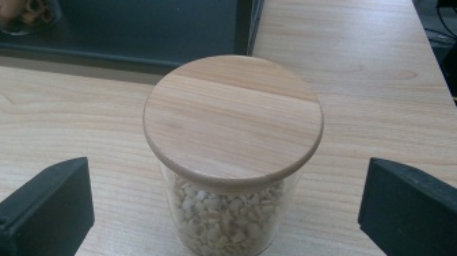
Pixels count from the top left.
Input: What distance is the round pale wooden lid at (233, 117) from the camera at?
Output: That's 10.4 centimetres.
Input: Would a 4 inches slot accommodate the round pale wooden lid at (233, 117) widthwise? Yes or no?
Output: yes
